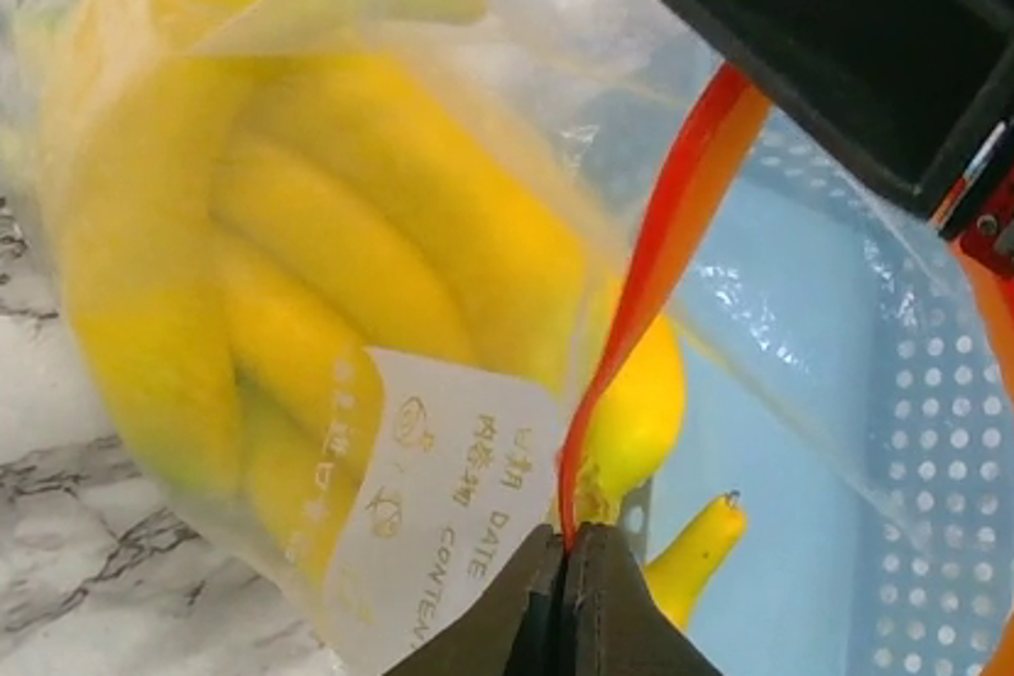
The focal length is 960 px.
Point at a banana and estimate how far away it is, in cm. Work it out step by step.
Position in the image: (285, 204)
Edges: (318, 296), (382, 218)
Size in the image = √((382 - 318)² + (296 - 218)²) = 101 px
Real size ≈ 2.2 cm
Depth = focal length × real size / size in the image = 960 × 2.2 / 101 = 20.9 cm
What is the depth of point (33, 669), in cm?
26.0
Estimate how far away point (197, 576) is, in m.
0.286
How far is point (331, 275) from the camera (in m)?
0.212
